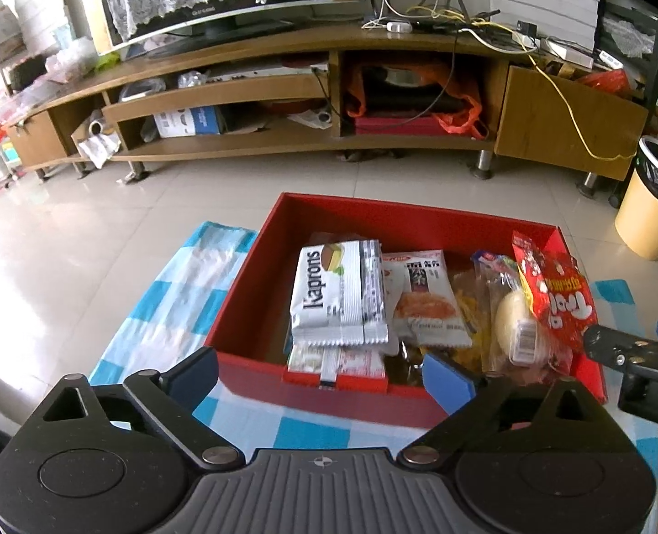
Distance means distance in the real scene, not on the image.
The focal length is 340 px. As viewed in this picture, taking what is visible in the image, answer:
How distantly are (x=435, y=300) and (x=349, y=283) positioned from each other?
0.081 meters

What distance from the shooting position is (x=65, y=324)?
0.670 m

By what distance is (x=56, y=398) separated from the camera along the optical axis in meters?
0.065

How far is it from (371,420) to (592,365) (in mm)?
173

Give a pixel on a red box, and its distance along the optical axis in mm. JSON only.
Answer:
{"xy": [250, 282], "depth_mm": 271}

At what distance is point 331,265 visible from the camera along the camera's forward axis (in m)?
0.229

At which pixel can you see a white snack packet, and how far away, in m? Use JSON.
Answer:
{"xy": [428, 305], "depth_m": 0.247}

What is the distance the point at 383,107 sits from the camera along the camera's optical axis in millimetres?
787

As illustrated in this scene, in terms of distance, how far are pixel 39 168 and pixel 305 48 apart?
4.448 feet

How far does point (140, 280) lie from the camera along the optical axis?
0.741 metres

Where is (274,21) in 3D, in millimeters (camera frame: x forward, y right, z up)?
(846, -163, 759)

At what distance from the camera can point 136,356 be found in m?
0.290

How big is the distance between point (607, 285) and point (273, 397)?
40.2 centimetres

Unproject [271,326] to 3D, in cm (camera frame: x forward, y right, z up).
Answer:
(29.1, -5.0, -5.2)

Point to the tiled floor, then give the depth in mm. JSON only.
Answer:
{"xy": [94, 222], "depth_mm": 925}

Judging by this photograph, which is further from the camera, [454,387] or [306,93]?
[306,93]

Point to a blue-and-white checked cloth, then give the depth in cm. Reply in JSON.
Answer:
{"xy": [172, 313], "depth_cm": 32.4}

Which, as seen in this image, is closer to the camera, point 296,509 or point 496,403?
point 296,509

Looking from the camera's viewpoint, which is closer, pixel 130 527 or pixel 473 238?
pixel 130 527

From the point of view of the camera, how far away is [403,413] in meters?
0.211

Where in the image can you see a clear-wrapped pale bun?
(512,324)

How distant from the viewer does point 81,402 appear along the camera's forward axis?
6.7cm
